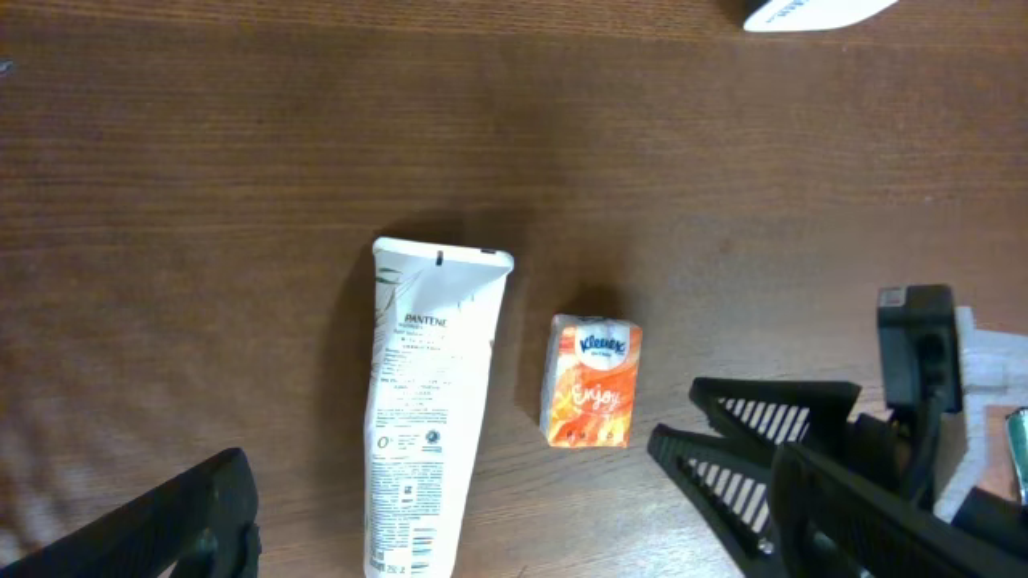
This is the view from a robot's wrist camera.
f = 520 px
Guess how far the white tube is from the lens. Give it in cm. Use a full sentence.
The camera is separated from the white tube by 26.9 centimetres.
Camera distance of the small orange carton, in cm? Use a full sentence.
Measured from the camera, the small orange carton is 29.9 centimetres away.
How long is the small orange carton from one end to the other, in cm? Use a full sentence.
The maximum extent of the small orange carton is roughly 7.6 centimetres.
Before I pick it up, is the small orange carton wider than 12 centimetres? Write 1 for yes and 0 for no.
0
